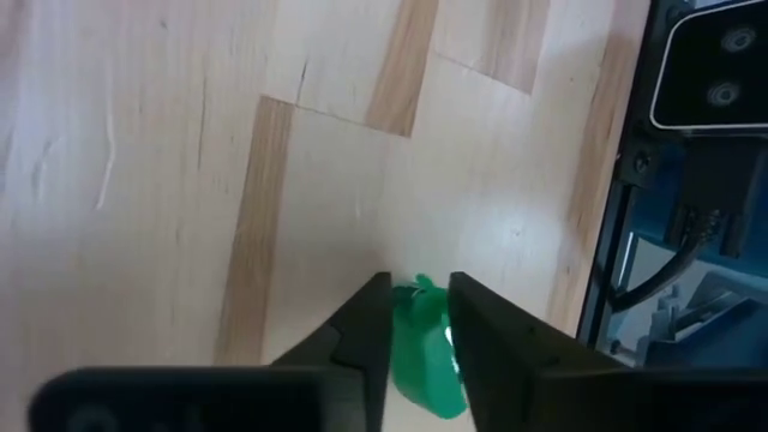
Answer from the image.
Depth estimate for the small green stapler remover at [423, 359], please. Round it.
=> 10 cm
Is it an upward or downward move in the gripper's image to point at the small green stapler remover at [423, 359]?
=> down
